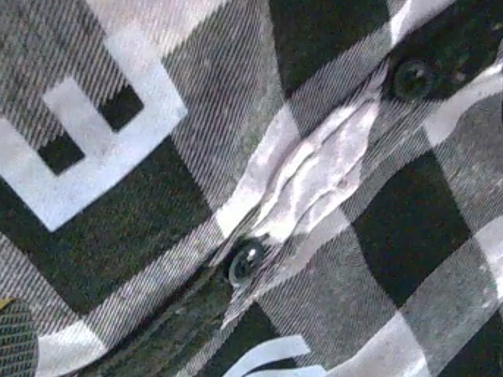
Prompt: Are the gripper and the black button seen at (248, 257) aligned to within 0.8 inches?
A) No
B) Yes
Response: A) No

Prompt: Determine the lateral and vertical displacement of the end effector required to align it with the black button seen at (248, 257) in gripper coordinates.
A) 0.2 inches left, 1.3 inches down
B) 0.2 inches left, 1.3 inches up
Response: A) 0.2 inches left, 1.3 inches down

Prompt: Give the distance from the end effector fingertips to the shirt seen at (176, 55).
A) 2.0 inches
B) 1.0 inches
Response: A) 2.0 inches

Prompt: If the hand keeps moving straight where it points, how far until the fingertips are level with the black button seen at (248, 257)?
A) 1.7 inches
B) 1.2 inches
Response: A) 1.7 inches

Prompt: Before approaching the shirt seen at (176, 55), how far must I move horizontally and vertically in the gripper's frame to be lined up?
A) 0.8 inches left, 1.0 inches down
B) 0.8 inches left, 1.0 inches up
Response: B) 0.8 inches left, 1.0 inches up

